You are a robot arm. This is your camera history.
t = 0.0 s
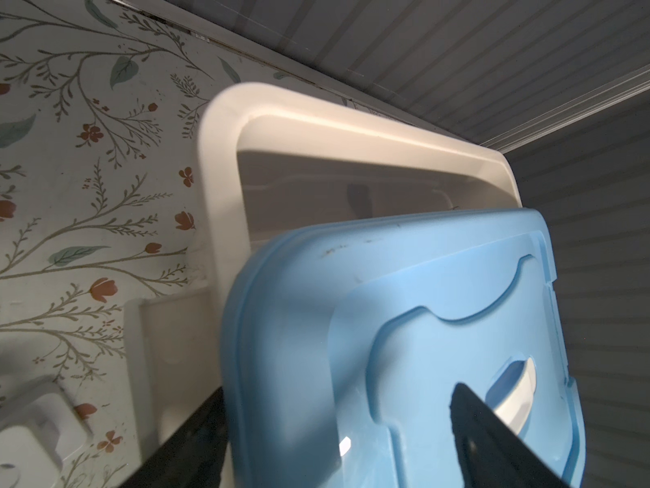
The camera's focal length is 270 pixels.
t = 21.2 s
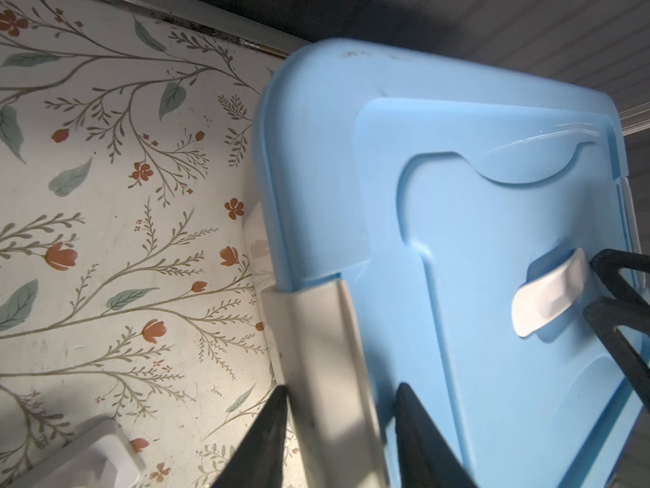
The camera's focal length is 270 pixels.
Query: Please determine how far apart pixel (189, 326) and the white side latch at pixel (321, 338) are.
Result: 0.185 m
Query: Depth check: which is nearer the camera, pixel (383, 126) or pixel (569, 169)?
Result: pixel (383, 126)
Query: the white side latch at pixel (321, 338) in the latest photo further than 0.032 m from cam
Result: yes
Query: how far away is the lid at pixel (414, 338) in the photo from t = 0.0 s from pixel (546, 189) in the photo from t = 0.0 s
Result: 0.776 m
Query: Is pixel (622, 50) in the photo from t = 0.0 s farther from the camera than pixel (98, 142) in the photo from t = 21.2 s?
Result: yes
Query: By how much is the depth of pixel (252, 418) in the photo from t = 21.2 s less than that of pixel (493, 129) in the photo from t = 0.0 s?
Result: 0.442 m
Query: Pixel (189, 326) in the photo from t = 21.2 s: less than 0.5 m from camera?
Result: yes
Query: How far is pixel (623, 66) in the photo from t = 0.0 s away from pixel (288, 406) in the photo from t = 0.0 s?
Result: 0.814 m
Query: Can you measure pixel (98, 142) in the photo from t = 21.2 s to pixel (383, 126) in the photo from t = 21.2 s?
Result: 0.216 m
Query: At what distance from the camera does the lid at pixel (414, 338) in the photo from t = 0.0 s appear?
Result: 0.118 m
